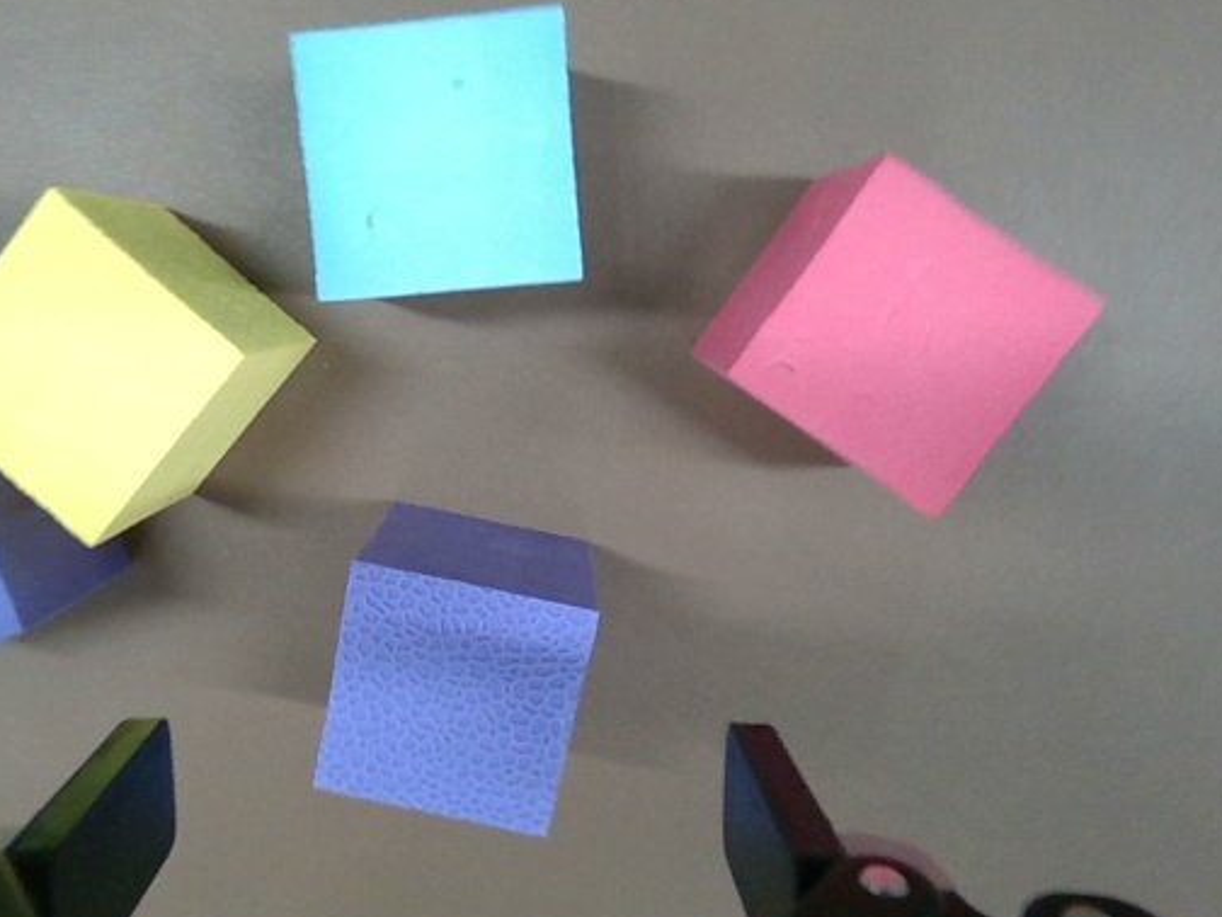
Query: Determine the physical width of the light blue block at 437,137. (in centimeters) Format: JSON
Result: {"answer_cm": 6.0}
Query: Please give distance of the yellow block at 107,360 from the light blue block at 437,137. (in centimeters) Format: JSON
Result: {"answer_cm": 9.3}
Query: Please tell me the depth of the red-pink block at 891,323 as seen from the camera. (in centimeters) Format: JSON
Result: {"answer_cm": 20.9}
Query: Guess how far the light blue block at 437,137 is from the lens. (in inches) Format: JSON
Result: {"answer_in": 8.2}
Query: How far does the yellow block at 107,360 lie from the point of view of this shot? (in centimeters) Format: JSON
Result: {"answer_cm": 21.9}
